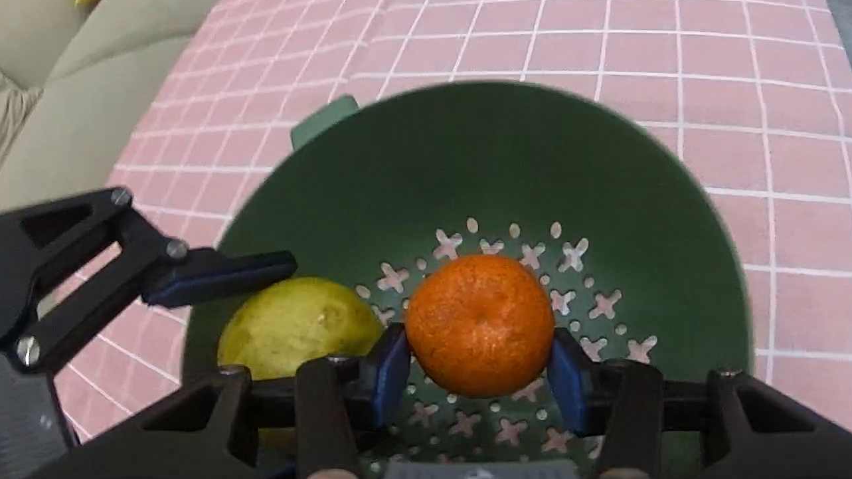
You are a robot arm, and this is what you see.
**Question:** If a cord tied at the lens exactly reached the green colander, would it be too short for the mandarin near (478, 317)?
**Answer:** no

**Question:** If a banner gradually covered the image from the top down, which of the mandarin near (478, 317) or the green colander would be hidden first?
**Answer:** the green colander

